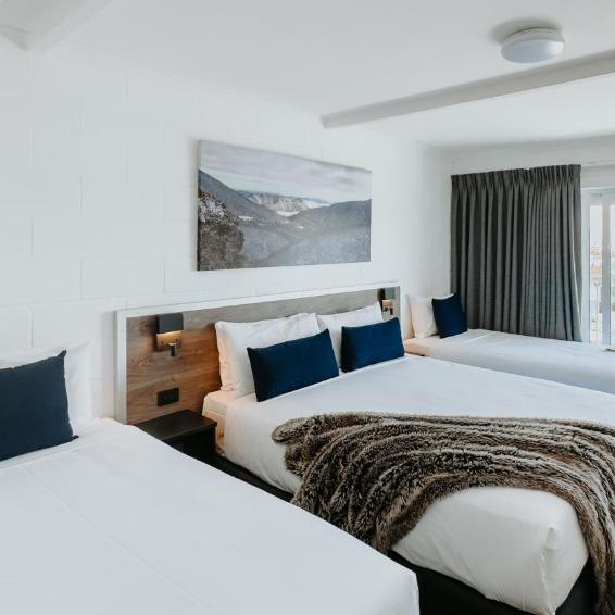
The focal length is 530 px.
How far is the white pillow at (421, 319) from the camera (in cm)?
477.3
